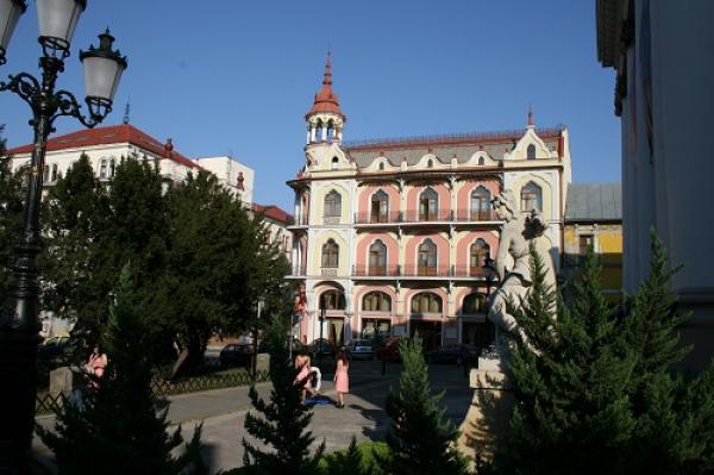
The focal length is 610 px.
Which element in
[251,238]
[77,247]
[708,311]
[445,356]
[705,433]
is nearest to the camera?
[705,433]

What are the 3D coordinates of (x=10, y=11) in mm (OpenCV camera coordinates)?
(-3513, -2290, 6148)

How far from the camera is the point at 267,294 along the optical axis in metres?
22.9

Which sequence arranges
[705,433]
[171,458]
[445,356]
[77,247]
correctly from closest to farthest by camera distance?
[171,458], [705,433], [77,247], [445,356]

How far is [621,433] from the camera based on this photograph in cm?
372

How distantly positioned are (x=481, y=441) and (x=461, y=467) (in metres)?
3.64

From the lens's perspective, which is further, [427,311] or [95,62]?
[427,311]

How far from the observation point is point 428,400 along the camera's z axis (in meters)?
3.41

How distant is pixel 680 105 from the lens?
8.32 m

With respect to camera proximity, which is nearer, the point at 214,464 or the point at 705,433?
the point at 705,433

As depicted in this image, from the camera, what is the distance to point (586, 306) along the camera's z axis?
415 cm

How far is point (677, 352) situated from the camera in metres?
4.38

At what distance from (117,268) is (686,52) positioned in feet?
46.9

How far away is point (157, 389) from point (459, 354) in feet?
77.2

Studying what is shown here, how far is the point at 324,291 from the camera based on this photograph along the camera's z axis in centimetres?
4631

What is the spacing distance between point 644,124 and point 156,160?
14.2 metres

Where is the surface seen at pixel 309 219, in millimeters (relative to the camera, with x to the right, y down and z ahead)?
(-3634, -1380, 46938)

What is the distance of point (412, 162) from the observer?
46.3 metres

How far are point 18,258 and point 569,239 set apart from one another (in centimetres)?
3978

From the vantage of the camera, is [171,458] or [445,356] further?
[445,356]

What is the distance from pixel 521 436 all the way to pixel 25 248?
4.74m

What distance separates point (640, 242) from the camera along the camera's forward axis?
16734mm

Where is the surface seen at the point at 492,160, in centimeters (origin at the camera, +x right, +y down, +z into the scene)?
(958, -549, 4306)
